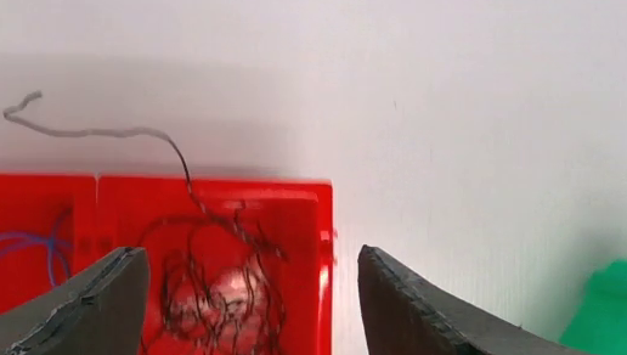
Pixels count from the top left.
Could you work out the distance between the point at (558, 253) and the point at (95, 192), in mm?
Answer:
About 329 mm
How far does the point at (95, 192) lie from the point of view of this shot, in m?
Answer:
About 0.247 m
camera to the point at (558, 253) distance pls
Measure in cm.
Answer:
About 40.5 cm
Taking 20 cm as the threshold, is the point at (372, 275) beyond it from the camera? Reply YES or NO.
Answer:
NO
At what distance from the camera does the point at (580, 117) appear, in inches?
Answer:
About 16.6 in
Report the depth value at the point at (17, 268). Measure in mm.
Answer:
About 296 mm
